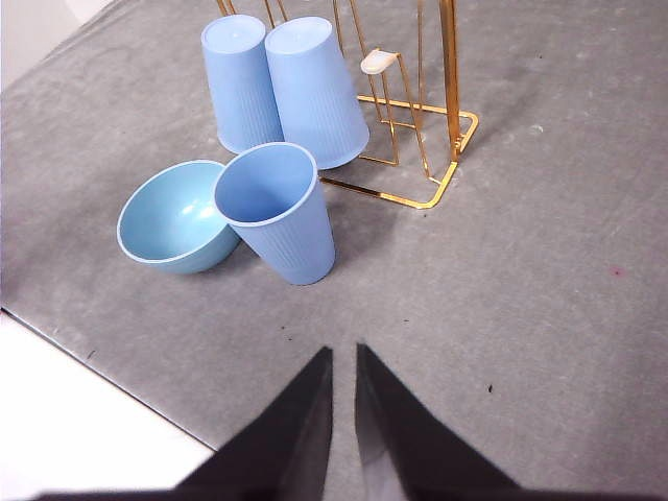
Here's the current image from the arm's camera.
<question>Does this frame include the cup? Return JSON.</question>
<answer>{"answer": true}</answer>
